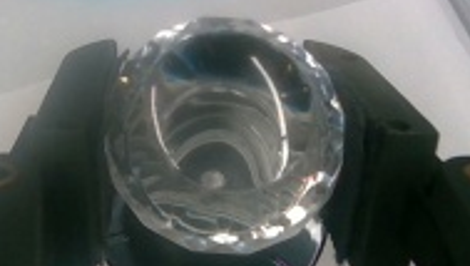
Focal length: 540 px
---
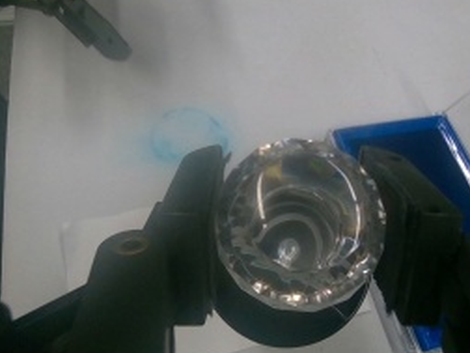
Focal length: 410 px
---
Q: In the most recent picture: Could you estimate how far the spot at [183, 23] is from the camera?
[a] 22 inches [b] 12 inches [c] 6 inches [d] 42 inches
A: b
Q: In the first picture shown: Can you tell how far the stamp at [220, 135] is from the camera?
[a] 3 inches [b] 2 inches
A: a
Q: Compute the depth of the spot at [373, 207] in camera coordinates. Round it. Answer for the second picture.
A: 3 inches
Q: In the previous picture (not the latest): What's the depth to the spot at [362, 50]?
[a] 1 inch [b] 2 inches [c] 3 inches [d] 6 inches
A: d
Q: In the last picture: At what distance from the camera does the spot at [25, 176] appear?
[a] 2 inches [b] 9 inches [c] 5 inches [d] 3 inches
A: b
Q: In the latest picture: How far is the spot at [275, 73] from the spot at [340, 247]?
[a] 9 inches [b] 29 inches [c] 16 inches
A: a
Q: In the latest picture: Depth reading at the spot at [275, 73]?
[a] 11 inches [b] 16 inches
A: a
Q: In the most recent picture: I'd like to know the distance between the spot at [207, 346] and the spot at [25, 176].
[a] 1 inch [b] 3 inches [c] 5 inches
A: c
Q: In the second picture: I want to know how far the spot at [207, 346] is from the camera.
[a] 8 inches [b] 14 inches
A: a
